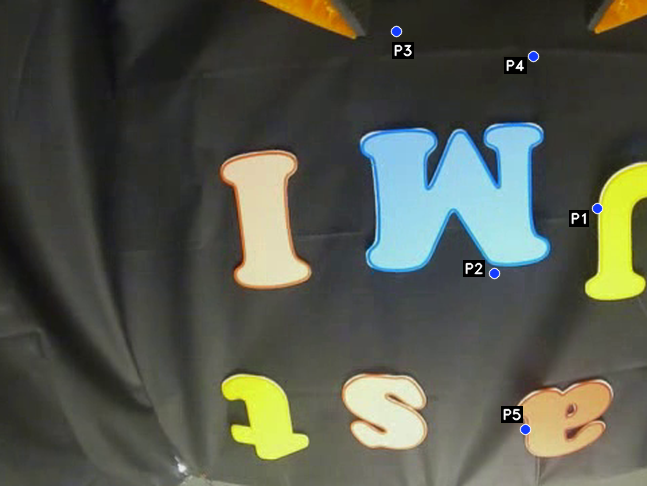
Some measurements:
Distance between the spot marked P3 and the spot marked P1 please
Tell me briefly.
55.1cm or so.
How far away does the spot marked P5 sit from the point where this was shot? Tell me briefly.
81.8cm from the camera.
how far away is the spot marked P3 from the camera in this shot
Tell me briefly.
Roughly 73.0cm.
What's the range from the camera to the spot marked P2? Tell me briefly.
77.4cm from the camera.
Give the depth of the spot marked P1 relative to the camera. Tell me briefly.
Close to 68.5cm.
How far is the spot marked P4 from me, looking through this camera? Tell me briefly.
66.6cm from the camera.
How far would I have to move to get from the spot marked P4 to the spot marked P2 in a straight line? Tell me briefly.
Straight line: 48.5cm.
